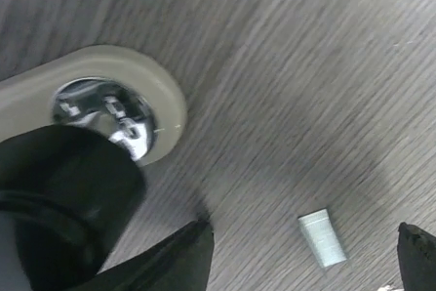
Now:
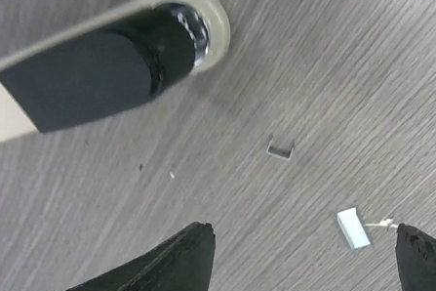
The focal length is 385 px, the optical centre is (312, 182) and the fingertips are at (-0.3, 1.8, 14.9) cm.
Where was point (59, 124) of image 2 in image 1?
out of view
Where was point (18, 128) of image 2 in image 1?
out of view
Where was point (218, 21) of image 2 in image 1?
[164, 96]
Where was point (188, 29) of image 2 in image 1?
[123, 117]
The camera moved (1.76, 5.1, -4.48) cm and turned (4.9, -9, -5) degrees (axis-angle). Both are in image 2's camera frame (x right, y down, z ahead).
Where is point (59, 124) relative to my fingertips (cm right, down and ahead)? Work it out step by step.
In image 1: out of view, so can't triangulate
Depth by eye ~ 13.7 cm
Right of the camera = (x - centre x) * depth / focal length = (59 - 312) * 13.7 / 385 = -9.0 cm
Down from the camera = (y - centre y) * depth / focal length = (124 - 182) * 13.7 / 385 = -2.1 cm
From the fingertips = (right, down, depth) - fingertips = (-9.0, -2.1, 13.7) - (-0.3, 1.8, 14.9) = (-8.7, -3.9, -1.2) cm
Is that point where the fingertips would close? no
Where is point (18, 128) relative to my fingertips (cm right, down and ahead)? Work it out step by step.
In image 1: out of view, so can't triangulate
Depth by eye ~ 14.7 cm
Right of the camera ~ -11.4 cm
Down from the camera ~ -2.1 cm
From the fingertips = (right, down, depth) - fingertips = (-11.4, -2.1, 14.7) - (-0.3, 1.8, 14.9) = (-11.1, -3.9, -0.2) cm
Is that point where the fingertips would close? no
